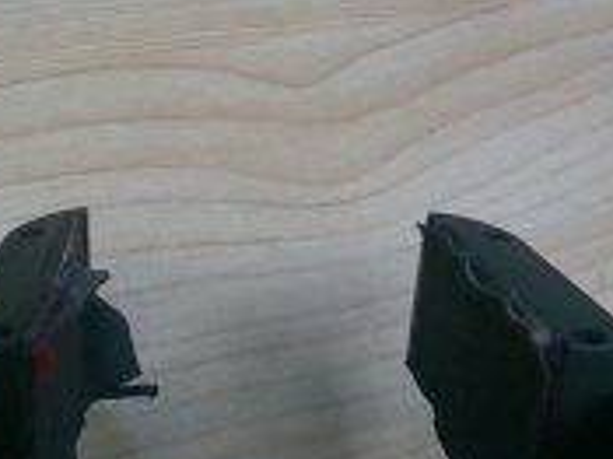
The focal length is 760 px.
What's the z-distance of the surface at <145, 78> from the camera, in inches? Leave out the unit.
6.1
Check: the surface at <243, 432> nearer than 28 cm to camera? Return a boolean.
True
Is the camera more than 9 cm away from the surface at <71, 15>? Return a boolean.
True
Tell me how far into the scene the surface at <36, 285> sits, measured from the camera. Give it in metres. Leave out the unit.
0.078
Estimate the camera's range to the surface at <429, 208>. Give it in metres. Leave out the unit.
0.154
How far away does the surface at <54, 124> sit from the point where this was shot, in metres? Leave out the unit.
0.144
